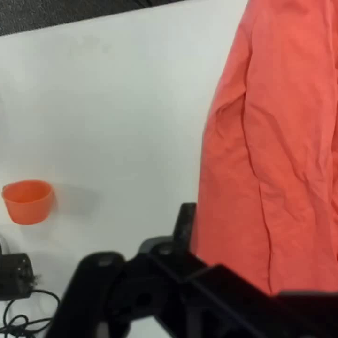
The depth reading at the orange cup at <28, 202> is 0.489m.
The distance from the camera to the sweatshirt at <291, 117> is 0.416m.
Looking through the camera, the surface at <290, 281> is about 0.483m away.
